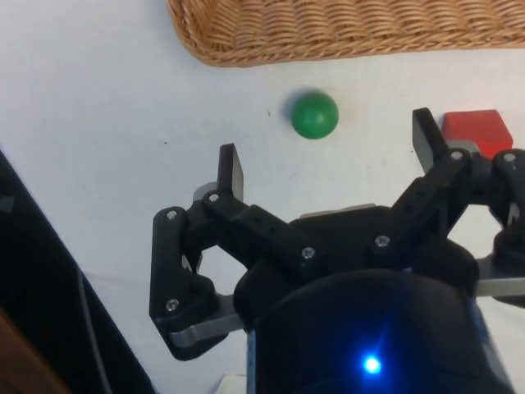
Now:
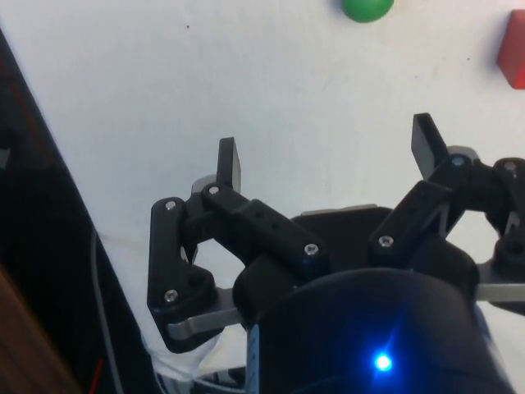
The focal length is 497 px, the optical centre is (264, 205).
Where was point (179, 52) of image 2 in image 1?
[159, 162]
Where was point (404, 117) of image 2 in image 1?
[362, 198]
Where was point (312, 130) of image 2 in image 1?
[283, 212]
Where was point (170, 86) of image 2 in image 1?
[154, 188]
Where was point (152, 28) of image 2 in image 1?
[134, 146]
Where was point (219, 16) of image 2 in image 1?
[191, 133]
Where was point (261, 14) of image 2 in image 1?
[227, 130]
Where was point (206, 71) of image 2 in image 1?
[184, 174]
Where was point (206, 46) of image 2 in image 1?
[182, 156]
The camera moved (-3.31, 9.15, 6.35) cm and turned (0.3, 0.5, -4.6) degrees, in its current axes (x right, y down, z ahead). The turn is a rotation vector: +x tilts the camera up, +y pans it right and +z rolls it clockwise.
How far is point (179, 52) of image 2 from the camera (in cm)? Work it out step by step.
Same point in image 1: (159, 162)
Lens distortion: small
Corrected for the turn = (159, 162) rotated by (-0.3, -0.5, 4.6) degrees = (158, 156)
Disparity in y = 156 - 52 = 104 px
Pixels from centre = 156 - 205 = -49 px
Depth = (focal length · move down - pixels from centre · move ahead) / disparity = (497 · 9.15 - (-49) · 6.35) / 104 = (4547.55 - (-311.15)) / 104 = 4858.7 / 104 = 46.7 cm
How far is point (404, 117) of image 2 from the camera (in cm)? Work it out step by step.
Same point in image 1: (362, 198)
Lens distortion: small
Corrected for the turn = (362, 198) rotated by (-0.3, -0.5, 4.6) degrees = (358, 208)
Disparity in y = 208 - 117 = 91 px
Pixels from centre = 208 - 205 = 3 px
Depth = (focal length · move down - pixels from centre · move ahead) / disparity = (497 · 9.15 - 3 · 6.35) / 91 = (4547.55 - 19.05) / 91 = 4528.5 / 91 = 49.8 cm
